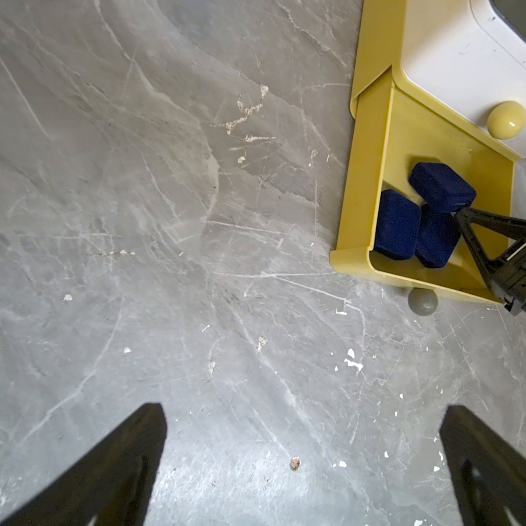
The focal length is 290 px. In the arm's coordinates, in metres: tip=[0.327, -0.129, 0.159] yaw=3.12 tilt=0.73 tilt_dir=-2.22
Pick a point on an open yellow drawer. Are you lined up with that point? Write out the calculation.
Open yellow drawer: at (435, 136)
Going straight down, the gripper lands at: (207, 342)
Error right in the image ≈ 0.265 m
Error up in the image ≈ 0.212 m
Image right, in the arm's axes = (cos(yaw), sin(yaw)) = (cos(3.12), sin(3.12)) = (-1.000, 0.022)
Image up, in the arm's axes = (-sin(yaw), cos(yaw)) = (-0.022, -1.000)
Move = error right × image right + error up × image up = 0.265 × (-1.000, 0.022) + 0.212 × (-0.022, -1.000) = (-0.270, -0.206) m
Target = tip + move = (0.327, -0.129) + (-0.270, -0.206) = (0.057, -0.335) m
Distance to move = √((-0.270)² + (-0.206)²) = 0.340 m
Lined up (within 0.02 m)? 0.340 ≥ 0.02, so no
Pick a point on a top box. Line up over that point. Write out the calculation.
Top box: at (442, 186)
Going straight down, the gripper lands at: (207, 342)
Error right in the image ≈ 0.226 m
Error up in the image ≈ 0.137 m
Image right, in the arm's axes = (cos(yaw), sin(yaw)) = (cos(3.12), sin(3.12)) = (-1.000, 0.022)
Image up, in the arm's axes = (-sin(yaw), cos(yaw)) = (-0.022, -1.000)
Move = error right × image right + error up × image up = 0.226 × (-1.000, 0.022) + 0.137 × (-0.022, -1.000) = (-0.229, -0.132) m
Target = tip + move = (0.327, -0.129) + (-0.229, -0.132) = (0.098, -0.261) m
Distance to move = √((-0.229)² + (-0.132)²) = 0.264 m
Already lined up (within 0.02 m)? 0.264 ≥ 0.02, so no
